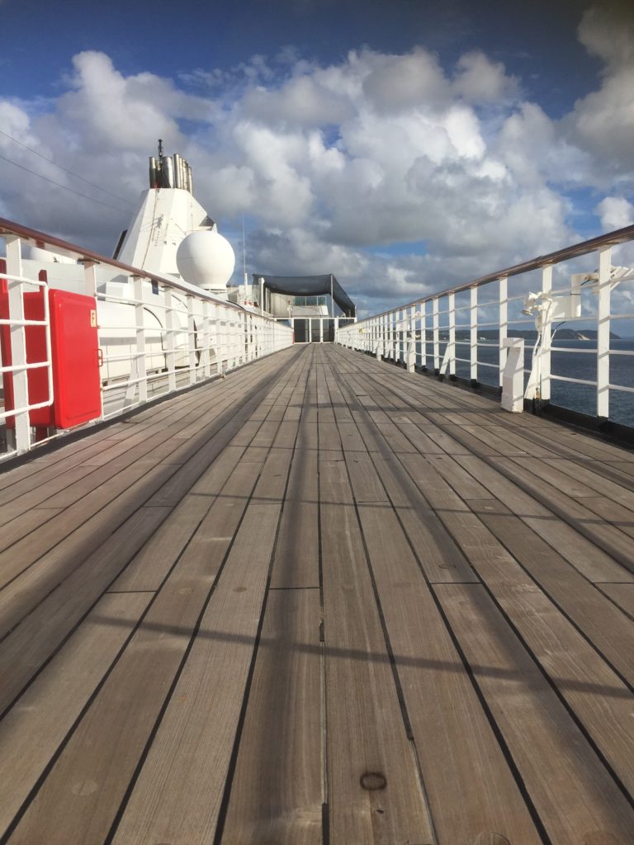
The length of the red metal box at pixel (x=73, y=357) is about 2.5 ft.
The real-world length of the railing vertical post at pixel (x=18, y=345) comes to approximately 3.8 ft.
